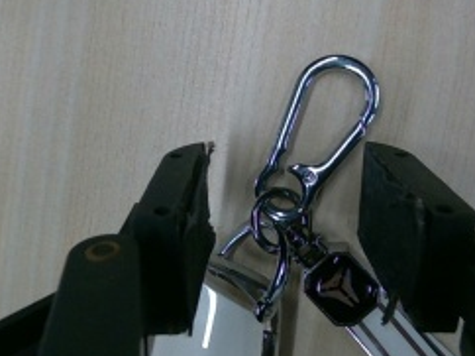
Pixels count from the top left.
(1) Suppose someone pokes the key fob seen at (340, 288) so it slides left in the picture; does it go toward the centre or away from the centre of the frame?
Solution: Toward the centre.
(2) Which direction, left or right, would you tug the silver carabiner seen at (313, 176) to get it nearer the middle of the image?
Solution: Left.
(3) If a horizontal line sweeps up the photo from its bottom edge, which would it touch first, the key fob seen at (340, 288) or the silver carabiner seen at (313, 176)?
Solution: The key fob.
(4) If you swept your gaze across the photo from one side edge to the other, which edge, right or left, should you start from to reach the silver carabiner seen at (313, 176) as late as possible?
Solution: Left.
